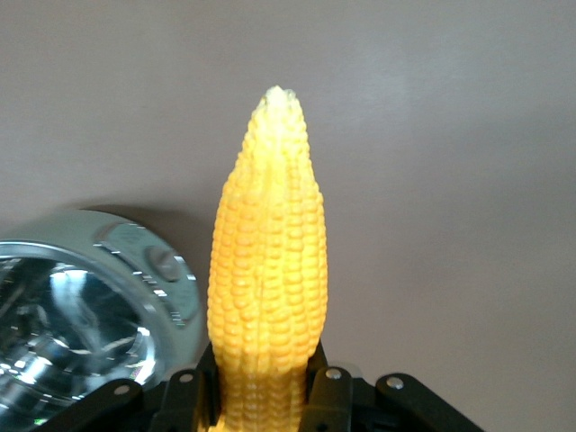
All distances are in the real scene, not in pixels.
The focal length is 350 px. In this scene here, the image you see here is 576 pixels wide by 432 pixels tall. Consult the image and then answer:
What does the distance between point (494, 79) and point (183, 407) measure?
1.460 feet

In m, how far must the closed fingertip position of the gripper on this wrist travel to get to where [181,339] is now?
0.19

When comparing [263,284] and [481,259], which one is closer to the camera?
[263,284]

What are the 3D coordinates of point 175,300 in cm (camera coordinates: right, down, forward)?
(-10.9, 7.8, 32.8)

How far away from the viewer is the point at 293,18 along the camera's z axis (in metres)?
0.36

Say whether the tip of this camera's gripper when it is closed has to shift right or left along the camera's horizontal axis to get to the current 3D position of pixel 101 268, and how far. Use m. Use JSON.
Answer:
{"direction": "left", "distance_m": 0.138}

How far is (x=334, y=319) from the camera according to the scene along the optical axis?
44.0cm

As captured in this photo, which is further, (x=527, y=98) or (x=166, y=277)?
(x=527, y=98)

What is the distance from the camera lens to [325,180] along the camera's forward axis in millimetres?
401

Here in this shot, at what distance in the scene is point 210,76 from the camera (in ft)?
1.21

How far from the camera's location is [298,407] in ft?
0.40

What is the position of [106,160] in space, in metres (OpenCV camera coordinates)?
(-0.201, -0.062, 0.380)

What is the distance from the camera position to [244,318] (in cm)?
11.5

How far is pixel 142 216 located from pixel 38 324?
0.522 feet

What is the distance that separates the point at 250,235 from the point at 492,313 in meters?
0.46

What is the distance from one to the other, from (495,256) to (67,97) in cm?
53.1

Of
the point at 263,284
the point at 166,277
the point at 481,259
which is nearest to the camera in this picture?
the point at 263,284

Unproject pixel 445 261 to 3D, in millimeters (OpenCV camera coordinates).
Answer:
(194, 55, 434)

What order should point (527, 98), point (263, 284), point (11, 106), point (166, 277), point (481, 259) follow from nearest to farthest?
point (263, 284)
point (166, 277)
point (11, 106)
point (527, 98)
point (481, 259)

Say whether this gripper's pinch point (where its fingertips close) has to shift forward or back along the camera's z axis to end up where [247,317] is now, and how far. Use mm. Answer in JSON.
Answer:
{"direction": "back", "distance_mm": 49}

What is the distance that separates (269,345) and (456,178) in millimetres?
371

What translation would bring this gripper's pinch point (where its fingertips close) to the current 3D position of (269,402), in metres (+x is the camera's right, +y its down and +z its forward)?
(0.004, 0.004, -0.044)

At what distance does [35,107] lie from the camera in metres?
0.36

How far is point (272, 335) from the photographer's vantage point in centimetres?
11.5

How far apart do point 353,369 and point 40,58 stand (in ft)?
1.66

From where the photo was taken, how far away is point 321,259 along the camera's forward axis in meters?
0.12

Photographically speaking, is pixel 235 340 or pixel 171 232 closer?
pixel 235 340
